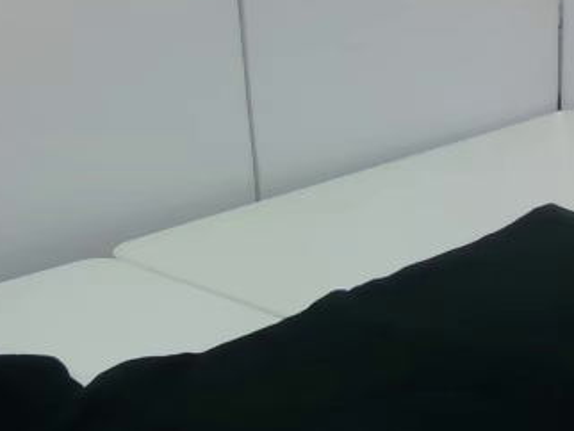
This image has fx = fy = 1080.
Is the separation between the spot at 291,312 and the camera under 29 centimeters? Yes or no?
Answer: no
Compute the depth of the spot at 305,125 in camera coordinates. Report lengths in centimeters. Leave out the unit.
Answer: 101.9
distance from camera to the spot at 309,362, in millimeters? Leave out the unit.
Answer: 610
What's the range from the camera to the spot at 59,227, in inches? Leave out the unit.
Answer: 34.9
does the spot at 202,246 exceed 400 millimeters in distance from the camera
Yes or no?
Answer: yes
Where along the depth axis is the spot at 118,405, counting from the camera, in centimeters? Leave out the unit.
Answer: 57.0
